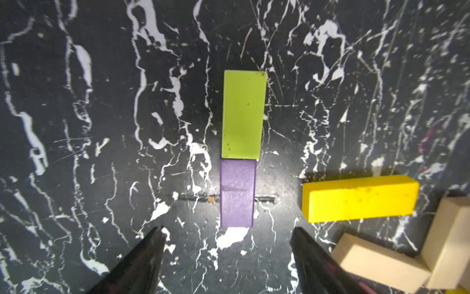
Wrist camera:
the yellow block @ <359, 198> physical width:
3.3cm
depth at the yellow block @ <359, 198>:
13.8cm
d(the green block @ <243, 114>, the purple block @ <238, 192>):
6.0cm
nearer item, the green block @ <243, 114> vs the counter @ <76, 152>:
the green block
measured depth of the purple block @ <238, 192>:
13.6cm
